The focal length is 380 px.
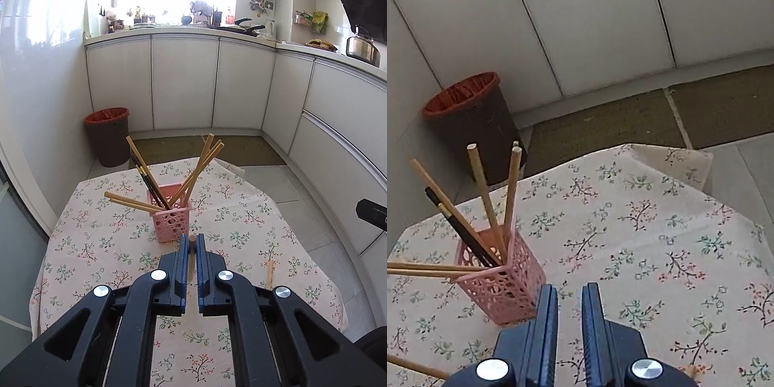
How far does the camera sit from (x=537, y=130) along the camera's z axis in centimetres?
133.8

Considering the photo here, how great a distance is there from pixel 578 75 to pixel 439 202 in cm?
92.2

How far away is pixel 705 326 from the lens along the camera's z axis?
0.355m

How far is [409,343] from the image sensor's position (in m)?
0.462

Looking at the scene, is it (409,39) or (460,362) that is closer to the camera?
(460,362)

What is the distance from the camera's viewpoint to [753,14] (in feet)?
3.444

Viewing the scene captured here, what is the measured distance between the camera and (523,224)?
563 mm

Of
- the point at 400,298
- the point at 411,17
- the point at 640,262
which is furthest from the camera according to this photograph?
the point at 411,17

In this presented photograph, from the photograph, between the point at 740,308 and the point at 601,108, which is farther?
the point at 601,108

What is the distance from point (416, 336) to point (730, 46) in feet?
3.992

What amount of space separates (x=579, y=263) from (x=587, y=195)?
0.395ft

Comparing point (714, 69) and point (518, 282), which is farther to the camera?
point (714, 69)

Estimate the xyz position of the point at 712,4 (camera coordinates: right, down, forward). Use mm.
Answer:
(420, -602, 1043)

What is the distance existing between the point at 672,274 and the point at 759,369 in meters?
0.154

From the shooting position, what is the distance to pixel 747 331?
1.091 feet

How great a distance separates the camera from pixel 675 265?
0.425 metres

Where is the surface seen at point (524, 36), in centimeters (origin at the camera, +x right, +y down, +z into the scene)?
(-17.6, -50.7, 113.4)

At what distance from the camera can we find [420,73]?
1.139m

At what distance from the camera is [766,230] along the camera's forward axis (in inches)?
28.24

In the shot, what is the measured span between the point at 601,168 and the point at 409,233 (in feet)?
1.239

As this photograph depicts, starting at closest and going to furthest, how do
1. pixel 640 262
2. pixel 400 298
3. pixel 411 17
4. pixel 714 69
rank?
pixel 640 262
pixel 400 298
pixel 411 17
pixel 714 69

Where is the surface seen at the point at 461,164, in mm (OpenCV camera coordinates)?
(-387, -97, 1186)

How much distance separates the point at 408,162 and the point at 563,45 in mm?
607
